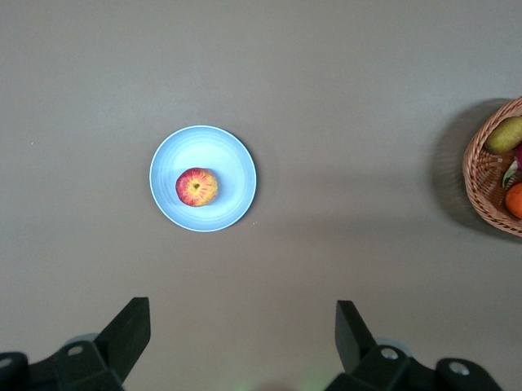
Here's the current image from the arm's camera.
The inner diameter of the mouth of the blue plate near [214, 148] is 19 cm.
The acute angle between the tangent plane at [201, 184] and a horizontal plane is 8°.
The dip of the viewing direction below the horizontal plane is 80°.
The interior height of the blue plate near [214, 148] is 2 cm.
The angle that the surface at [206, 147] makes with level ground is 6°.
